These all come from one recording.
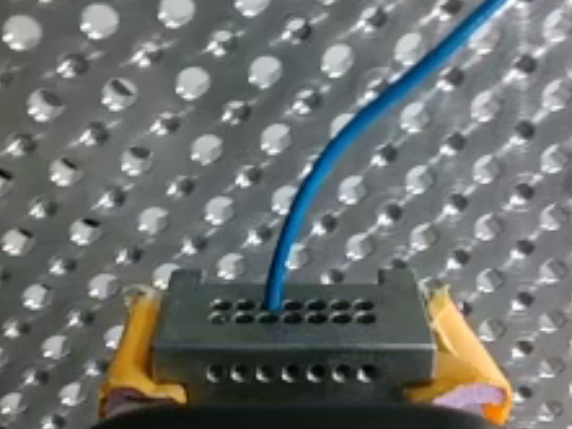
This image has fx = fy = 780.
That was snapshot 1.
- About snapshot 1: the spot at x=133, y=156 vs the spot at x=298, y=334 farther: the spot at x=133, y=156
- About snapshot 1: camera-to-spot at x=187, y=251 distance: 23.6 centimeters
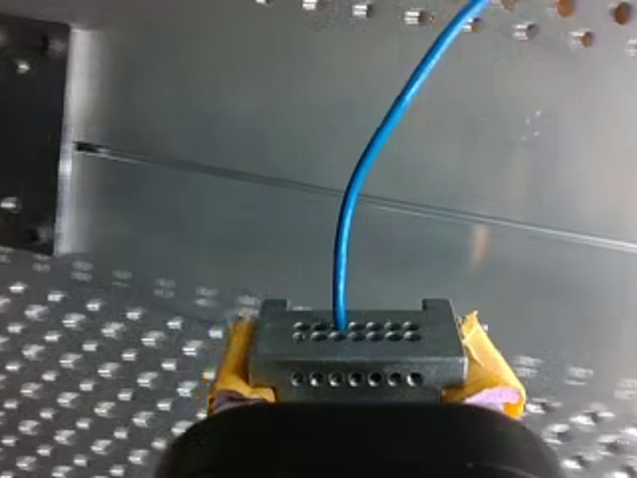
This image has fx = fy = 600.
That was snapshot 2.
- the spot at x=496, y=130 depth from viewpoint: 22.5 centimeters
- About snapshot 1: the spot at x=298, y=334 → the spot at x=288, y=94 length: 11.4 centimeters
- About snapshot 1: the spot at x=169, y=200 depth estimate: 22.7 centimeters
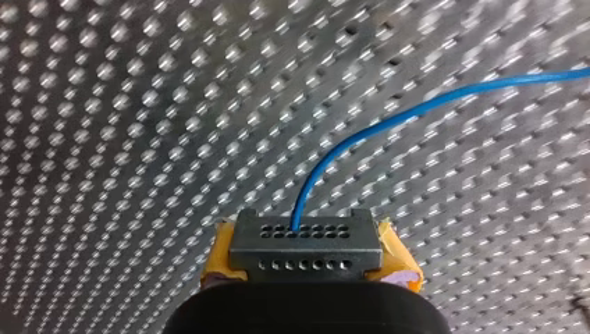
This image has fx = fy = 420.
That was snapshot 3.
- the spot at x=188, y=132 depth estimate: 26.0 centimeters
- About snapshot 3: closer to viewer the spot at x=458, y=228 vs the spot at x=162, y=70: the spot at x=162, y=70
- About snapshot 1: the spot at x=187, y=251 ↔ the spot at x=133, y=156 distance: 3.5 centimeters
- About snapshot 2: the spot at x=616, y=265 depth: 22.3 centimeters
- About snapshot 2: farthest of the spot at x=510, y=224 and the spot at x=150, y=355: the spot at x=150, y=355
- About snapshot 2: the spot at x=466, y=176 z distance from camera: 23.0 centimeters
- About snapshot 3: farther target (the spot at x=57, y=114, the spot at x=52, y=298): the spot at x=52, y=298
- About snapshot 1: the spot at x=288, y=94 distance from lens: 21.4 centimeters
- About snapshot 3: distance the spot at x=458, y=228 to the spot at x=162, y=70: 20.8 centimeters
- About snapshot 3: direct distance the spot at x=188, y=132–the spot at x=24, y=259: 22.6 centimeters
